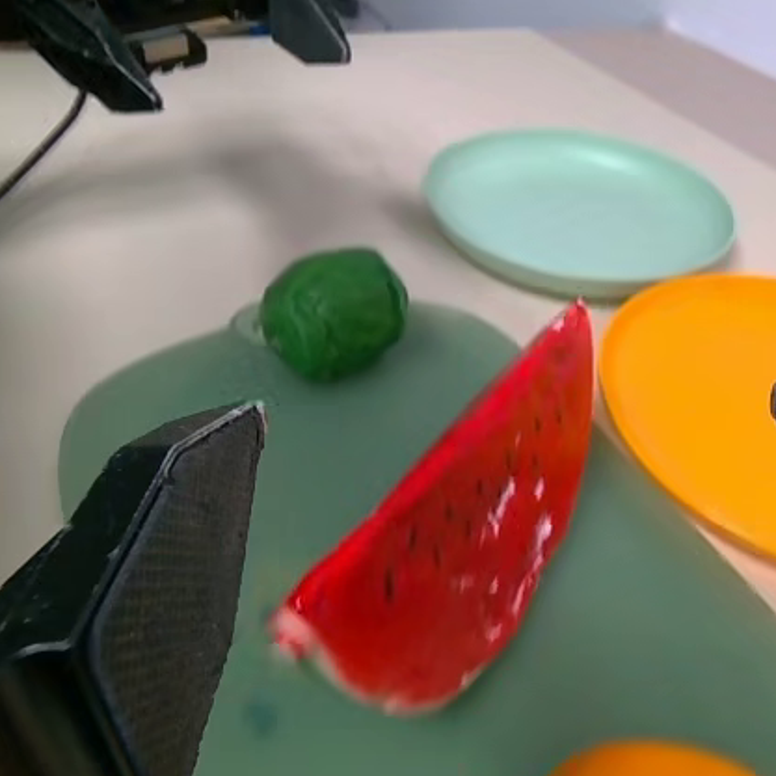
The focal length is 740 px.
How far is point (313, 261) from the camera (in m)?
0.321
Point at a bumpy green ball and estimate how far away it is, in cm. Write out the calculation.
Position in the image: (335, 309)
Endpoints: (284, 361), (384, 261)
Size in pixels = sqrt((384 - 284)**2 + (361 - 261)**2) = 141 px
Real size ~ 6.4 cm
Depth = focal length * real size / size in pixels = 740 * 6.4 / 141 = 33.6 cm
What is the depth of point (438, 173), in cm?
48.5
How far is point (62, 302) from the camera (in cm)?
36.6
